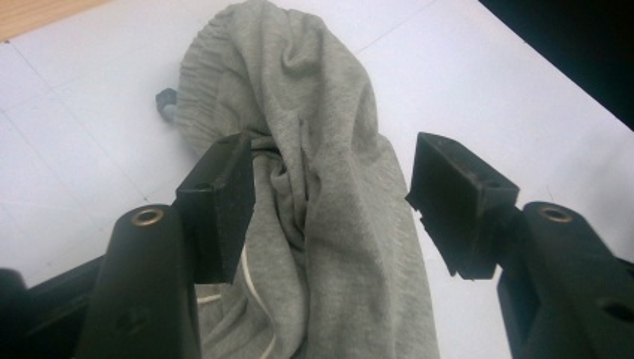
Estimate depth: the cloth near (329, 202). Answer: approximately 136 millimetres
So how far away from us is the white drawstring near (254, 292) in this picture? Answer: approximately 149 millimetres
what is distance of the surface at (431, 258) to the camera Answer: approximately 239 millimetres
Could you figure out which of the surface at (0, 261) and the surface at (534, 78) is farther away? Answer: the surface at (534, 78)
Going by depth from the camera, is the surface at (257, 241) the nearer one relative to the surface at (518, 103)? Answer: yes
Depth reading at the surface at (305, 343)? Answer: approximately 154 millimetres
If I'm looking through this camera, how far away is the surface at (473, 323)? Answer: approximately 228 millimetres
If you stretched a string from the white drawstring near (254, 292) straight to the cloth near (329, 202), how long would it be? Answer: approximately 56 millimetres
